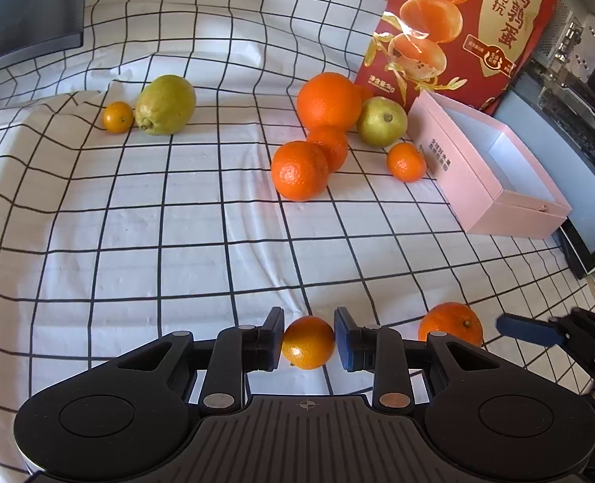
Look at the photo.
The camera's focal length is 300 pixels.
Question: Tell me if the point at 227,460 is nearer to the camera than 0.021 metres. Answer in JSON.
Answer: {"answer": false}

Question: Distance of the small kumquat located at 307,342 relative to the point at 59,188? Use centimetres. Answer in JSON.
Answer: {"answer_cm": 23.8}

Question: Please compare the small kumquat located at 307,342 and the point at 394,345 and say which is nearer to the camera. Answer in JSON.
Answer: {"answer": "point at 394,345"}

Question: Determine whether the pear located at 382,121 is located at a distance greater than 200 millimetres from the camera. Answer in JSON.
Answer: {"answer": true}

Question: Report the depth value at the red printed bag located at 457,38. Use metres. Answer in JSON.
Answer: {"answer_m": 0.300}

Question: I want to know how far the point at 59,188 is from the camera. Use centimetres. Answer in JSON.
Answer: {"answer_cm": 19.5}

